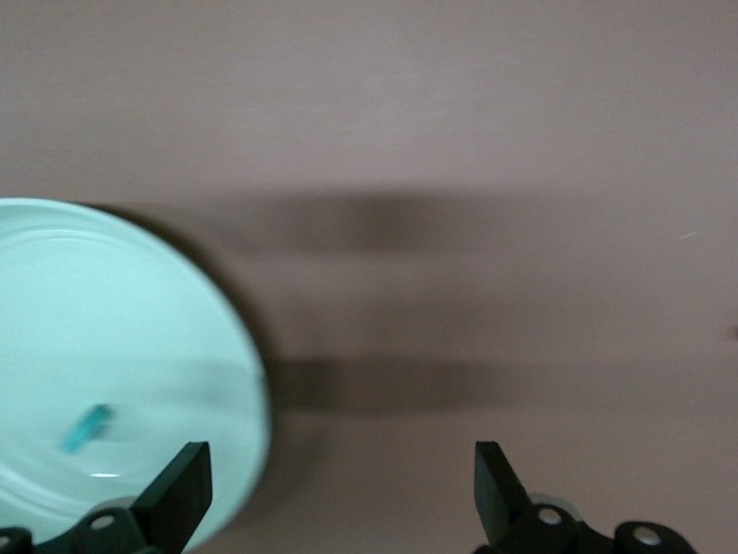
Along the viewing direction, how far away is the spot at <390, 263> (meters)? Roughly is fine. Its depth is about 0.22 m.
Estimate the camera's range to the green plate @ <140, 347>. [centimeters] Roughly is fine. I'd estimate 23 cm.
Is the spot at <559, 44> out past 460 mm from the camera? No.
